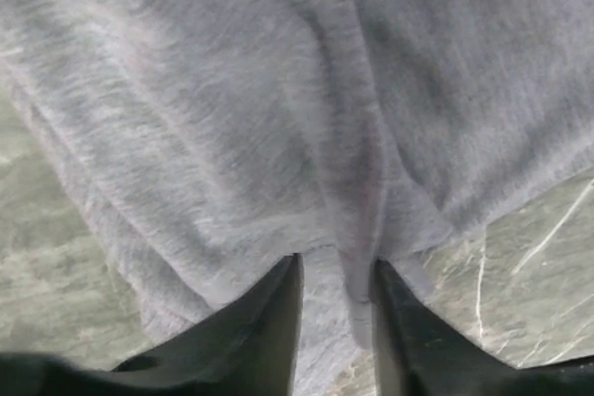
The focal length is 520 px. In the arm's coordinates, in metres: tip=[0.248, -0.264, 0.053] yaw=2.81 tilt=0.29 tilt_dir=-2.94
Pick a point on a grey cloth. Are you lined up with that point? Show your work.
Grey cloth: pixel (339, 76)
Going straight down, the gripper lands at: (320, 212)
Error right in the picture ~ 0.007 m
Error up in the picture ~ 0.046 m
Picture right, in the arm's axes = (cos(yaw), sin(yaw)) = (cos(2.81), sin(2.81)) = (-0.946, 0.326)
Picture up, in the arm's axes = (-sin(yaw), cos(yaw)) = (-0.326, -0.946)
Move = error right * picture right + error up * picture up = 0.007 * (-0.946, 0.326) + 0.046 * (-0.326, -0.946) = (-0.022, -0.041) m
New position = tip + move = (0.248, -0.264) + (-0.022, -0.041) = (0.226, -0.305) m
Length of the move = sqrt((-0.022)**2 + (-0.041)**2) = 0.047 m
Lined up (within 0.02 m)? 0.047 >= 0.02, so no
